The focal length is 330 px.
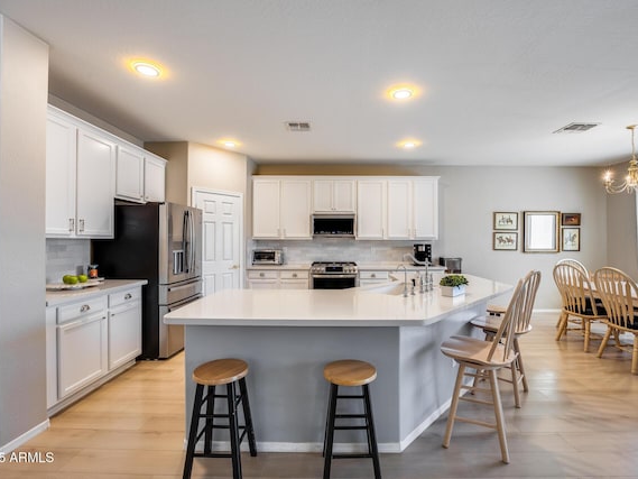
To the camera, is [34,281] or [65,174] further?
[65,174]

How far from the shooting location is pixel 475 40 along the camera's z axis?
2027mm

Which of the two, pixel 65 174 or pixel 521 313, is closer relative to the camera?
pixel 521 313

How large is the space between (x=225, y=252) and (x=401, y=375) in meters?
3.34

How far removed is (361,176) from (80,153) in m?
3.63

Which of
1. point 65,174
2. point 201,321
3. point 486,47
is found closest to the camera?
point 201,321

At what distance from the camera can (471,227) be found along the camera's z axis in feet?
18.1

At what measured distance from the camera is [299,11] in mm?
1823

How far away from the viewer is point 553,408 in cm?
238

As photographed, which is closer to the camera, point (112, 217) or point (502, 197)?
point (112, 217)

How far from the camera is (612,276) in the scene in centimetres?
327

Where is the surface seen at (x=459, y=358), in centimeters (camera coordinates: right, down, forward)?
(85, 72, 195)

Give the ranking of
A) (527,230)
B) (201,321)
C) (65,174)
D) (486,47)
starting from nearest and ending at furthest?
1. (201,321)
2. (486,47)
3. (65,174)
4. (527,230)

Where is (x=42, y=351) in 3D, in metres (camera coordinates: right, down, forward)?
(-1.79, 0.73, 2.21)

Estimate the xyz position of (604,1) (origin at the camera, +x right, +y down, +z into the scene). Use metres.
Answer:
(1.51, -1.26, 1.66)

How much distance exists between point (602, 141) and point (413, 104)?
2937mm

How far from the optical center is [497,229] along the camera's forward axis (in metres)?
5.49

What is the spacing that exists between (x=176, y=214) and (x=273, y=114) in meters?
1.49

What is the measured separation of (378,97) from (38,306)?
9.75 ft

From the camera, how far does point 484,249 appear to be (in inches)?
217

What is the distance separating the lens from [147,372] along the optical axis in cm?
322

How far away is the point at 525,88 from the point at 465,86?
50cm

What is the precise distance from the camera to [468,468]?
179cm
